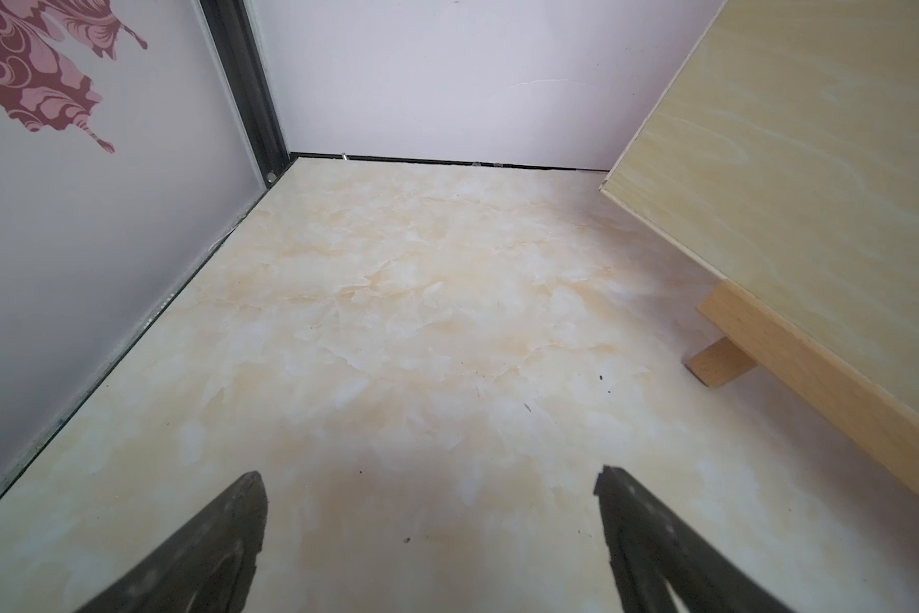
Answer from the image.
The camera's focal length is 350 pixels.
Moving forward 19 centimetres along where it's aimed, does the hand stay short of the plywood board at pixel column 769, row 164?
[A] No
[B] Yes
[A] No
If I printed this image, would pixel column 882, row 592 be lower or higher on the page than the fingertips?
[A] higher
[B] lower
[B] lower
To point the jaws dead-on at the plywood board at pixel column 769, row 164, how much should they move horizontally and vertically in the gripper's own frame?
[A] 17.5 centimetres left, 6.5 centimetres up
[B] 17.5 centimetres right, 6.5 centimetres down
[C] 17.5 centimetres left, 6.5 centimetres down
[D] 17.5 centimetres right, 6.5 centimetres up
[D] 17.5 centimetres right, 6.5 centimetres up
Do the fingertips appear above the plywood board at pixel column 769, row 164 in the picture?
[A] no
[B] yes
[A] no
